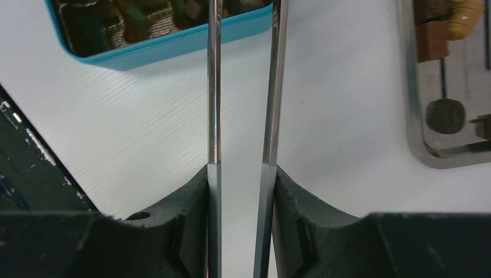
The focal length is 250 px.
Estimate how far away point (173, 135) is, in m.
0.26
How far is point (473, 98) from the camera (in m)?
0.25
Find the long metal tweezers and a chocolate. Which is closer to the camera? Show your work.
Long metal tweezers: at (266, 178), depth ≈ 11.7 cm
Chocolate: at (432, 32), depth ≈ 23.0 cm
Comparison: 11.7 < 23.0
Closer to the camera: long metal tweezers
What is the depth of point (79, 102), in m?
0.26
